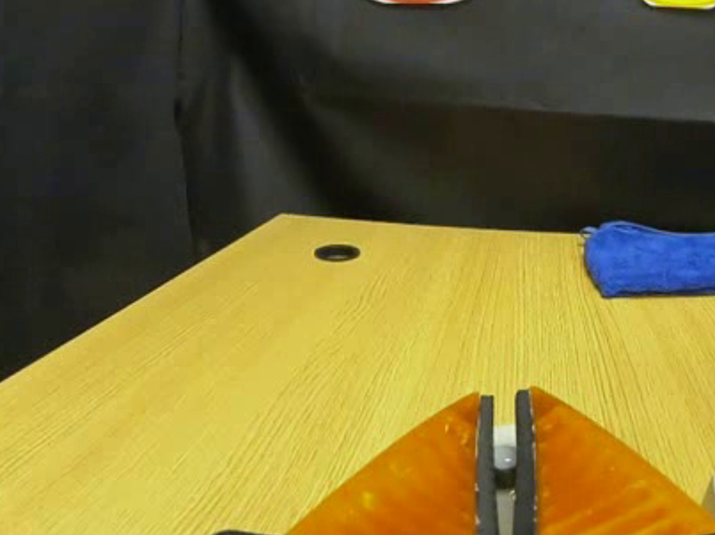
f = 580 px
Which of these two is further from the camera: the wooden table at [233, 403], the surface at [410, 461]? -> the wooden table at [233, 403]
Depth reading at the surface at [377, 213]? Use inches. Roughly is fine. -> about 29 in
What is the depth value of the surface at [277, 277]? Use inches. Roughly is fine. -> about 21 in
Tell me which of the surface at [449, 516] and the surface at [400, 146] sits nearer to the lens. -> the surface at [449, 516]
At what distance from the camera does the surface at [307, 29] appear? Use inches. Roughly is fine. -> about 26 in
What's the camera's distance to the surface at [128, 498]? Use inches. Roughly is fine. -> about 9 in
